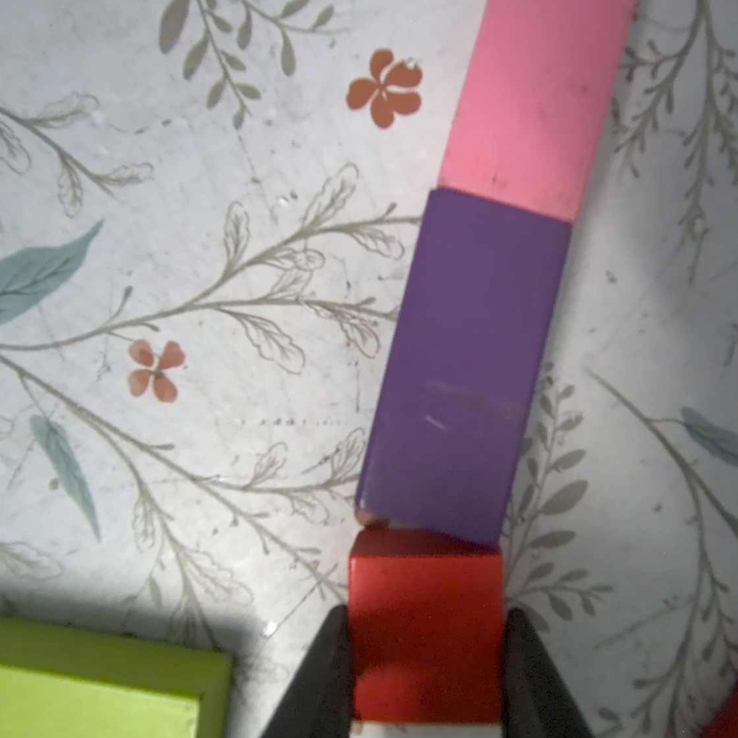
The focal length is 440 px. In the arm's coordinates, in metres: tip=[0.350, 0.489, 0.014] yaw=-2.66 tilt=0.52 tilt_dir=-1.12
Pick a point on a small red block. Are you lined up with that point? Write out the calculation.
Small red block: at (425, 604)
Spot straight below the gripper: (435, 629)
Offset right in the image: about -0.002 m
Offset up in the image: about 0.010 m
Image right, in the arm's axes = (cos(yaw), sin(yaw)) = (cos(-2.66), sin(-2.66)) = (-0.886, -0.463)
Image up, in the arm's axes = (-sin(yaw), cos(yaw)) = (0.463, -0.886)
Move = offset right * image right + offset up * image up = -0.002 * (-0.886, -0.463) + 0.010 * (0.463, -0.886) = (0.006, -0.008) m
New position = tip + move = (0.350, 0.489) + (0.006, -0.008) = (0.356, 0.481) m
Distance to move = sqrt(0.006^2 + (-0.008)^2) = 0.010 m
Lined up (within 0.02 m)? 0.010 < 0.02, so yes
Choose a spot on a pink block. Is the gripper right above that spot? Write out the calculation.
Pink block: at (539, 95)
Spot straight below the gripper: (435, 629)
Offset right in the image: about 0.018 m
Offset up in the image: about 0.100 m
Image right, in the arm's axes = (cos(yaw), sin(yaw)) = (cos(-2.66), sin(-2.66)) = (-0.886, -0.463)
Image up, in the arm's axes = (-sin(yaw), cos(yaw)) = (0.463, -0.886)
Move = offset right * image right + offset up * image up = 0.018 * (-0.886, -0.463) + 0.100 * (0.463, -0.886) = (0.030, -0.097) m
New position = tip + move = (0.350, 0.489) + (0.030, -0.097) = (0.380, 0.392) m
Distance to move = sqrt(0.030^2 + (-0.097)^2) = 0.102 m
Lined up (within 0.02 m)? 0.102 >= 0.02, so no
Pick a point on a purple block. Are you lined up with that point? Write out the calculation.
Purple block: at (457, 367)
Spot straight below the gripper: (435, 629)
Offset right in the image: about 0.004 m
Offset up in the image: about 0.052 m
Image right, in the arm's axes = (cos(yaw), sin(yaw)) = (cos(-2.66), sin(-2.66)) = (-0.886, -0.463)
Image up, in the arm's axes = (-sin(yaw), cos(yaw)) = (0.463, -0.886)
Move = offset right * image right + offset up * image up = 0.004 * (-0.886, -0.463) + 0.052 * (0.463, -0.886) = (0.021, -0.048) m
New position = tip + move = (0.350, 0.489) + (0.021, -0.048) = (0.371, 0.441) m
Distance to move = sqrt(0.021^2 + (-0.048)^2) = 0.052 m
Lined up (within 0.02 m)? 0.052 >= 0.02, so no
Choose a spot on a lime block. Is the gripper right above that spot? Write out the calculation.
Lime block: at (41, 708)
Spot straight below the gripper: (435, 629)
Offset right in the image: about -0.074 m
Offset up in the image: about -0.009 m
Image right, in the arm's axes = (cos(yaw), sin(yaw)) = (cos(-2.66), sin(-2.66)) = (-0.886, -0.463)
Image up, in the arm's axes = (-sin(yaw), cos(yaw)) = (0.463, -0.886)
Move = offset right * image right + offset up * image up = -0.074 * (-0.886, -0.463) + (-0.009) * (0.463, -0.886) = (0.061, 0.042) m
New position = tip + move = (0.350, 0.489) + (0.061, 0.042) = (0.411, 0.531) m
Distance to move = sqrt(0.061^2 + 0.042^2) = 0.074 m
Lined up (within 0.02 m)? 0.074 >= 0.02, so no
